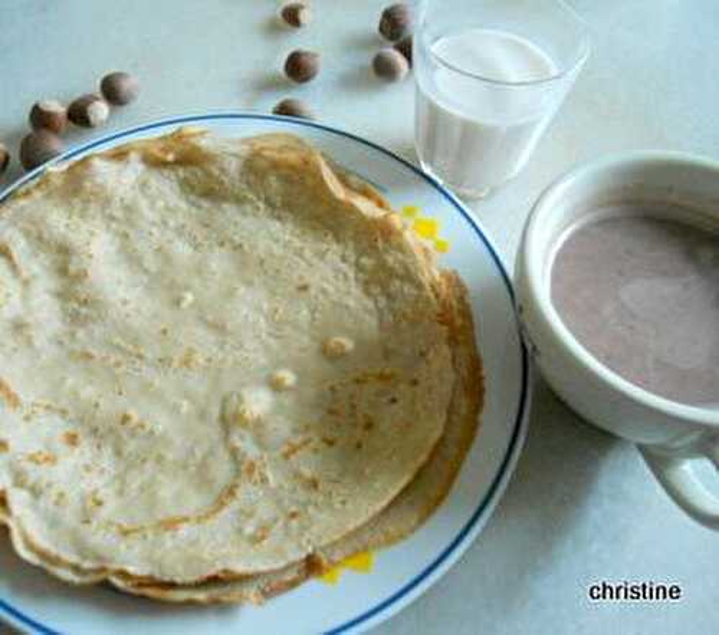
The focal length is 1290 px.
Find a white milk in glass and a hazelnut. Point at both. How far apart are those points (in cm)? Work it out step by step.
White milk in glass: pixel (482, 107), depth ≈ 51.0 cm
Hazelnut: pixel (39, 148), depth ≈ 52.5 cm
Gap in the image plane ≈ 18.0 cm
Depth gap = 52.5 − 51.0 = 1.5 cm
Straight-line distance = √(gap in the image plane² + depth gap²) = √(18.0² + 1.5²) = 18.1 cm
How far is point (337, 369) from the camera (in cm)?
45.3
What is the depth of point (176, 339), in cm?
45.7
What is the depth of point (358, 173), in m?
0.512
